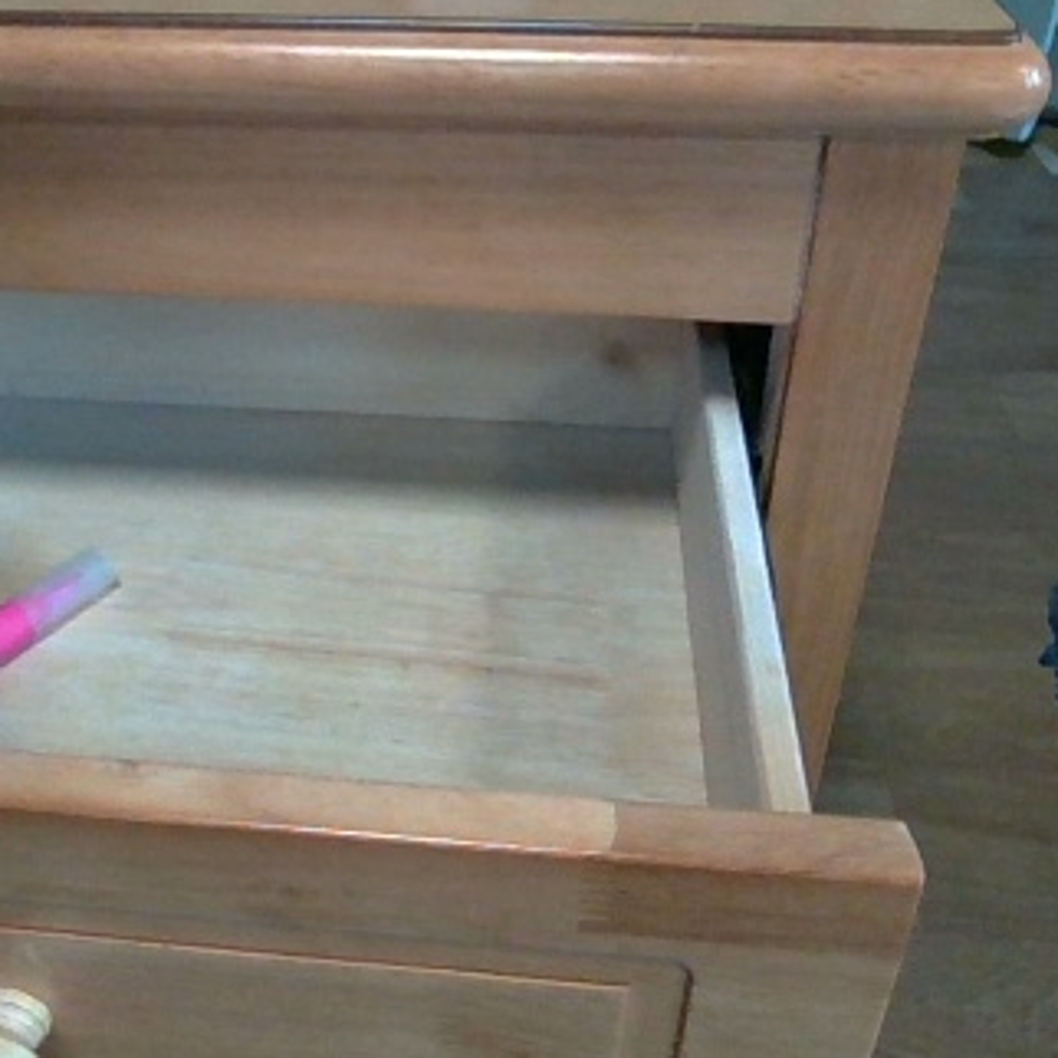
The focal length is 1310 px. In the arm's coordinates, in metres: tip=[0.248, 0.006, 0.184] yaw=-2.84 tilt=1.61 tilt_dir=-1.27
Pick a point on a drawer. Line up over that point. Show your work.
Drawer: pixel (737, 586)
Going straight down, the gripper lands: below the image
Error right in the image ~ 0.079 m
Error up in the image ~ 0.203 m
Image right, in the arm's axes = (cos(yaw), sin(yaw)) = (cos(-2.84), sin(-2.84)) = (-0.955, -0.297)
Image up, in the arm's axes = (-sin(yaw), cos(yaw)) = (0.297, -0.955)
Move = error right * image right + error up * image up = 0.079 * (-0.955, -0.297) + 0.203 * (0.297, -0.955) = (-0.015, -0.217) m
Goal = tip + move = (0.248, 0.006) + (-0.015, -0.217) = (0.233, -0.211) m
Length of the move = sqrt((-0.015)**2 + (-0.217)**2) = 0.218 m
Lined up before moving (within 0.02 m)? 0.218 >= 0.02, so no
